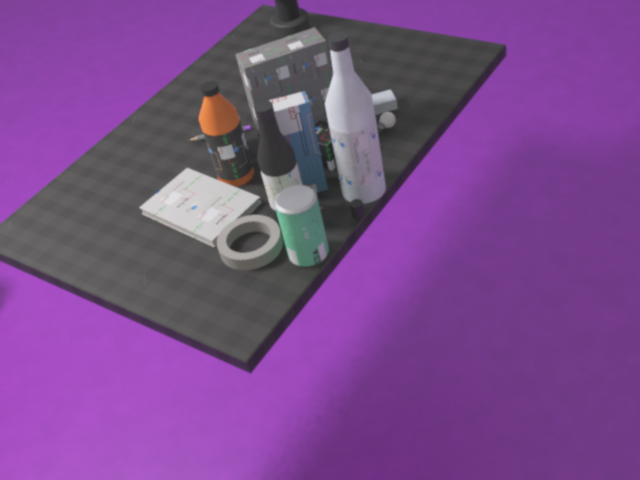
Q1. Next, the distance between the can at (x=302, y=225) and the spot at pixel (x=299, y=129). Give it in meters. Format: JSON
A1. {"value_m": 0.2}

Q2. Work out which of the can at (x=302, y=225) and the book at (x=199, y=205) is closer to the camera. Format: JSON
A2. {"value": "can"}

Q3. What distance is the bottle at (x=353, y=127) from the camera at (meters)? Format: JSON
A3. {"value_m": 1.3}

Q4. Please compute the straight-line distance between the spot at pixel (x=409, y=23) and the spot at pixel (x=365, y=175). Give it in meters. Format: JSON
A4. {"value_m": 2.2}

